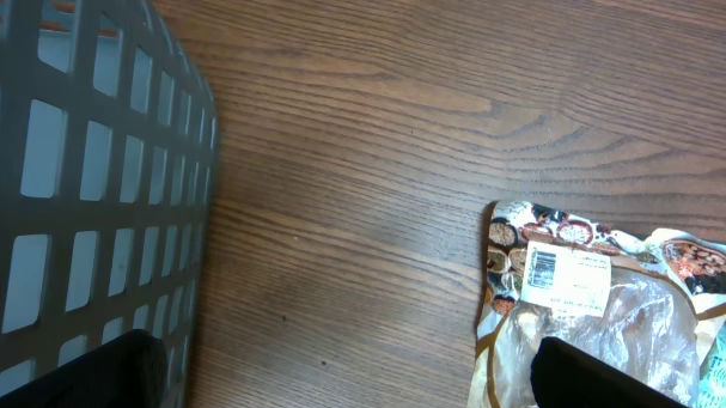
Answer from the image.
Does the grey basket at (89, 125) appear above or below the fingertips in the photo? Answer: above
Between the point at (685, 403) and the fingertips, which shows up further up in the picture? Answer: the fingertips
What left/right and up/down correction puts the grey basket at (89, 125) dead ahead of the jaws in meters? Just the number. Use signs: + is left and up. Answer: (+0.082, +0.044)
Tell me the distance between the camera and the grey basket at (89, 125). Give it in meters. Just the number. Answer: 0.125
